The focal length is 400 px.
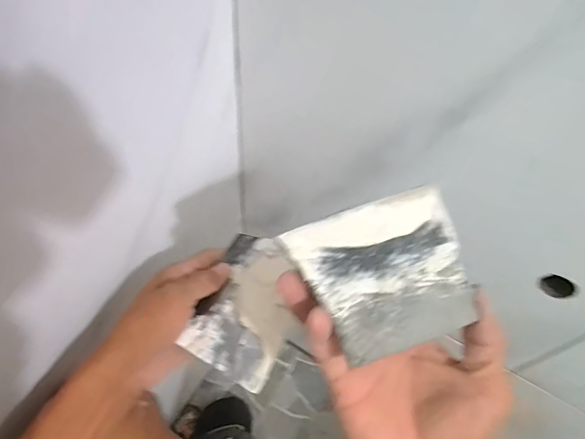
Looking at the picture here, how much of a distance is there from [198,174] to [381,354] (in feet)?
0.869

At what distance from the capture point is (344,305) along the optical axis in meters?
0.210

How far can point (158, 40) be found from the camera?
28.0cm

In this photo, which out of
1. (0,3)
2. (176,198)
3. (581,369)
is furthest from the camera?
(581,369)

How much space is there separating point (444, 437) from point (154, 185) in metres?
0.283

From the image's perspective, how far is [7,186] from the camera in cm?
23.9

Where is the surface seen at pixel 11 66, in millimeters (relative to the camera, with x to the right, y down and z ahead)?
(-140, -76, 200)

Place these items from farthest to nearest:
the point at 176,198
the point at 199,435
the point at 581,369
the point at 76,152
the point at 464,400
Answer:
the point at 199,435 > the point at 581,369 > the point at 176,198 > the point at 76,152 > the point at 464,400

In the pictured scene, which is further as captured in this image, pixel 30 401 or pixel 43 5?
pixel 30 401

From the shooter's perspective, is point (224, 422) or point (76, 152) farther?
point (224, 422)

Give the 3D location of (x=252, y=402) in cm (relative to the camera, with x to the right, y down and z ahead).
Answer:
(-8.0, 36.1, 79.3)

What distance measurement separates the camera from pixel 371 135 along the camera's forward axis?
0.342 m

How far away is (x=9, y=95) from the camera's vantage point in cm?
20.8

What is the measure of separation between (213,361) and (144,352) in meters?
0.053

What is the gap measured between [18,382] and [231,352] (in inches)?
6.70

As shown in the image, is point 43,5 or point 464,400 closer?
point 43,5

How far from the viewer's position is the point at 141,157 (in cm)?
31.8

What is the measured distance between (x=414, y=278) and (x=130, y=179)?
229 millimetres

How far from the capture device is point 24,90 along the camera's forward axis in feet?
0.704

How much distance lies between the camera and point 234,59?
36.5 cm

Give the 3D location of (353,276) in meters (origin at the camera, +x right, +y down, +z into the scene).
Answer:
(0.033, 0.031, 0.214)

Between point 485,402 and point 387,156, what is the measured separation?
0.201 metres

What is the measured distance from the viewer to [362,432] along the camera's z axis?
0.752ft
